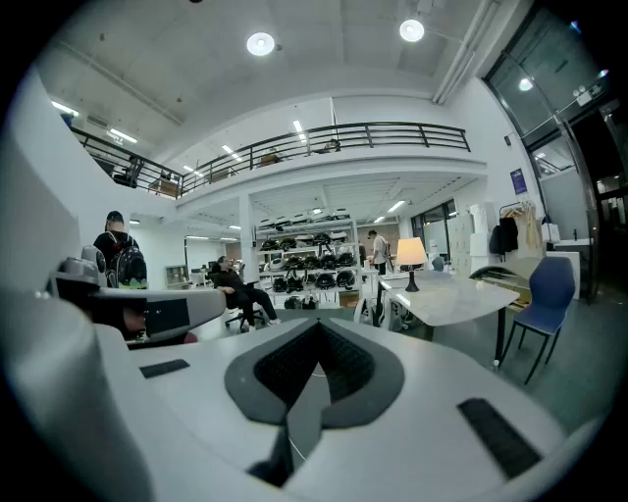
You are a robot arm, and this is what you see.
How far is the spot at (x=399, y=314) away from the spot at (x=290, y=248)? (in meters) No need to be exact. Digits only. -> 2.1
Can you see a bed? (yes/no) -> no
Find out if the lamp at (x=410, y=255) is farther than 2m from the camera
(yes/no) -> no
